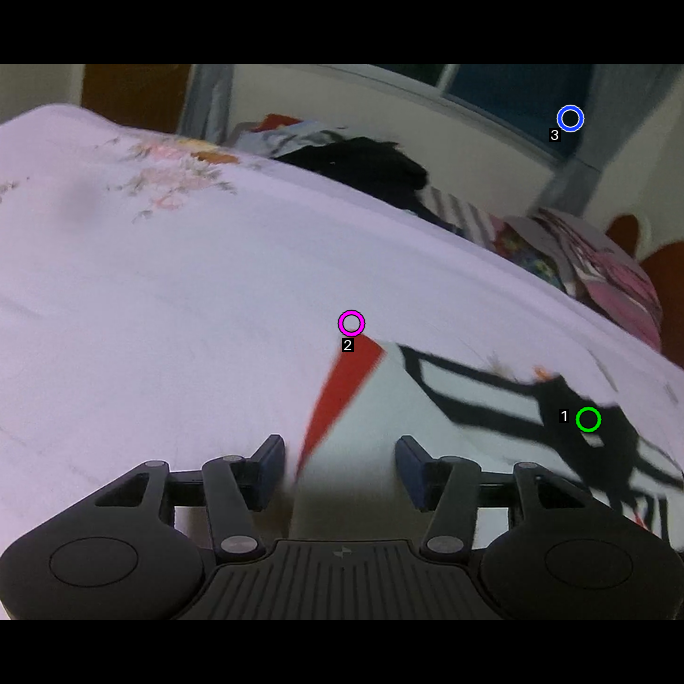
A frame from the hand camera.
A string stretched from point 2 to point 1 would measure 22.1 centimeters.
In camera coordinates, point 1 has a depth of 24.4 centimeters.
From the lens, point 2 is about 23.7 centimeters away.
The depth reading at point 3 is 121.1 centimeters.
